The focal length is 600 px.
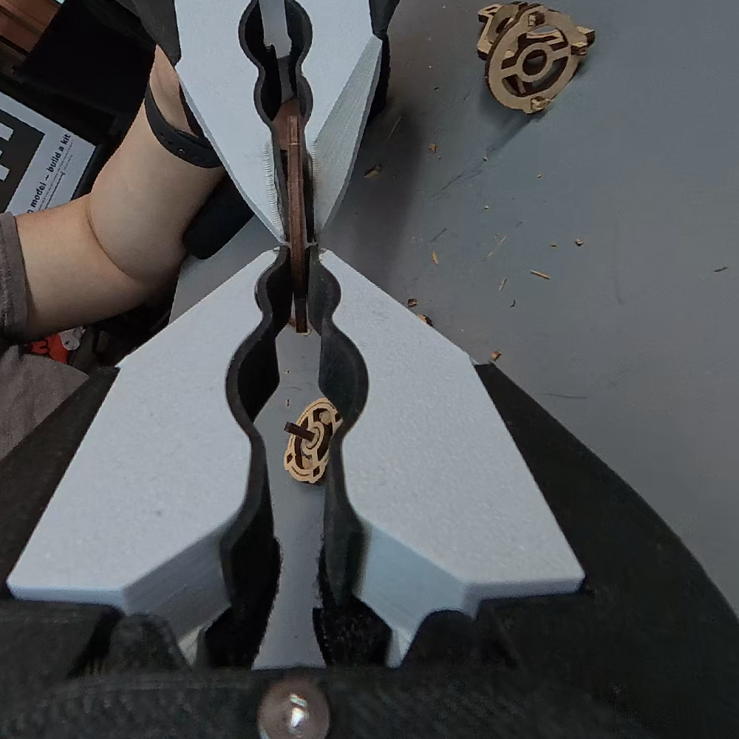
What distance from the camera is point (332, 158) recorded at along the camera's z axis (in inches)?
6.21

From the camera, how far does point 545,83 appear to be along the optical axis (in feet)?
0.615

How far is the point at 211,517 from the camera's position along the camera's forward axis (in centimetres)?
7.2

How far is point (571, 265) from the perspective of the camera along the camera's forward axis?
0.159 meters

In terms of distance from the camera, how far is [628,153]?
15.9 centimetres

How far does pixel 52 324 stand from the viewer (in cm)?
43.7

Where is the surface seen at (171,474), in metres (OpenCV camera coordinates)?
(-0.026, 0.013, 0.077)

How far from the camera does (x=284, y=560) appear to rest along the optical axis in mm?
204

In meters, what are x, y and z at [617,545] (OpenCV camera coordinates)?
(0.028, 0.019, 0.075)

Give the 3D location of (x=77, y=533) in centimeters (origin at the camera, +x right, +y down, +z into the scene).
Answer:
(-3.5, 1.9, 6.9)

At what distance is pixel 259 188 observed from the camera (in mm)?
154

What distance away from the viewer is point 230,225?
0.362m
